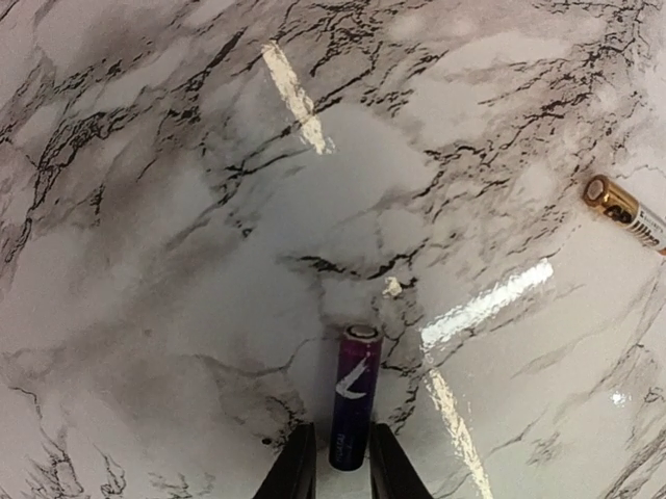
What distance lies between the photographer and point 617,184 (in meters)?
0.08

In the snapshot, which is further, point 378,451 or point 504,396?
point 504,396

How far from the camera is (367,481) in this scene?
0.327 ft

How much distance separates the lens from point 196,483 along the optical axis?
9.8 cm

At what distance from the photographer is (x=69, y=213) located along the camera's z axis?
7.9cm

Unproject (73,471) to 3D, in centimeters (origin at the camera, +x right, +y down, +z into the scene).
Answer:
(-11.0, 8.9, 9.7)

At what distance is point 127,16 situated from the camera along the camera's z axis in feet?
0.23

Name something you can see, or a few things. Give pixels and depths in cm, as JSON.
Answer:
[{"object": "slim purple battery", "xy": [354, 411], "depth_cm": 8.5}, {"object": "gold-and-white battery", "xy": [624, 213], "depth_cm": 7.7}]

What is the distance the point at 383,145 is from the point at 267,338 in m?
0.06

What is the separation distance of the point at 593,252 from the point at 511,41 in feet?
0.22

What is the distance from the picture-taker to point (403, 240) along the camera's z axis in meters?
0.09

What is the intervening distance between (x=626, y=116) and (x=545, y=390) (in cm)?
9.3

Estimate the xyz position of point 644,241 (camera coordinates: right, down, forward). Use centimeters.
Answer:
(10.3, -0.5, 8.7)

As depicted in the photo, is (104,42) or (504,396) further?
(504,396)

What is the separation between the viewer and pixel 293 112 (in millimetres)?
78

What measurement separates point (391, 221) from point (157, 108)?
0.07 m

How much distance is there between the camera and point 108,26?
7.0cm
